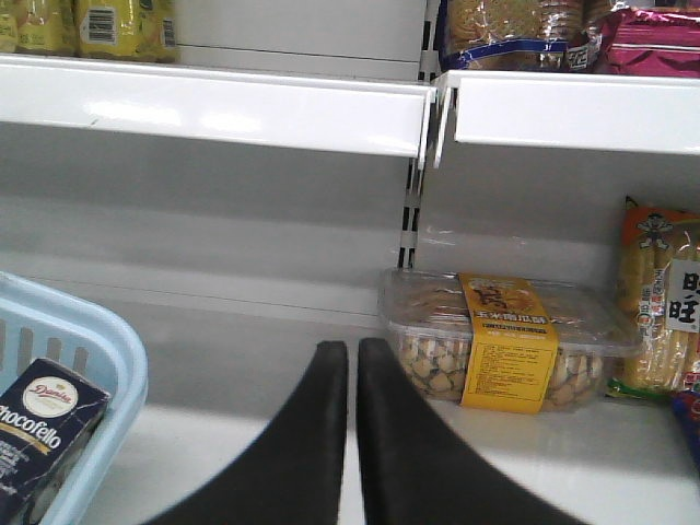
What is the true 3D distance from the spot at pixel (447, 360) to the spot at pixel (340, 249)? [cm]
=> 19.9 cm
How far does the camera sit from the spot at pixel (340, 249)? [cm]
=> 63.8 cm
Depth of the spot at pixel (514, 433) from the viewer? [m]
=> 0.486 m
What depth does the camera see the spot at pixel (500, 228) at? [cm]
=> 60.6 cm
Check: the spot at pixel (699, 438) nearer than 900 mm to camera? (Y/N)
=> Y
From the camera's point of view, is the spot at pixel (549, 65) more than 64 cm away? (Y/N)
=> N
